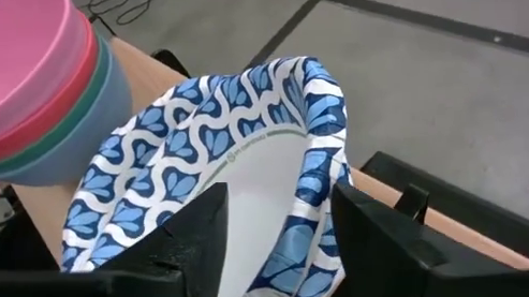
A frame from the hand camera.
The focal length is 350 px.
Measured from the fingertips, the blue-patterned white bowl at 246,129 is 12.8 centimetres away.
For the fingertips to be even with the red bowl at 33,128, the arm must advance 12.1 centimetres.
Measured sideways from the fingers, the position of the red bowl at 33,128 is 15.6 centimetres to the left.
